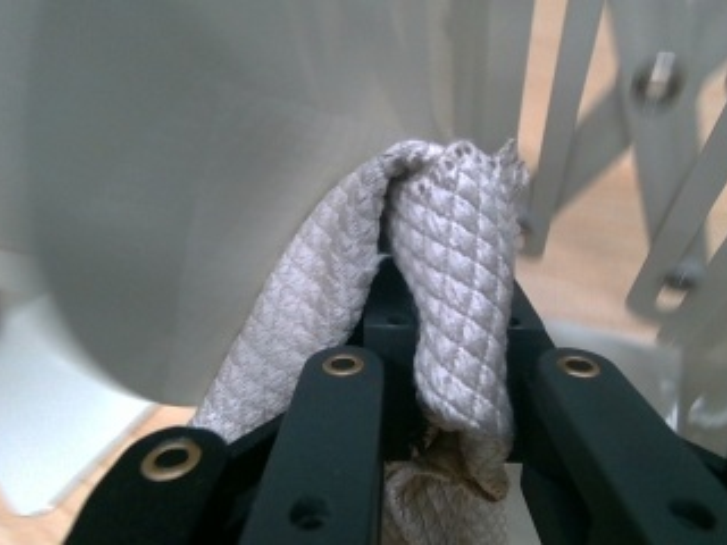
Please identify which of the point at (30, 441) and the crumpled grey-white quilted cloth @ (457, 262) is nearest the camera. The crumpled grey-white quilted cloth @ (457, 262)
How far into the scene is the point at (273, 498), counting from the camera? Roughly 2.0in
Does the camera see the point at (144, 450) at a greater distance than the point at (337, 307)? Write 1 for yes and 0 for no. 0
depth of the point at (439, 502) Roughly 3.5in
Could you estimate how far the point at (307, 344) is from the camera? Roughly 3.7in
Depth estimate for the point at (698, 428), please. Roughly 5.7in
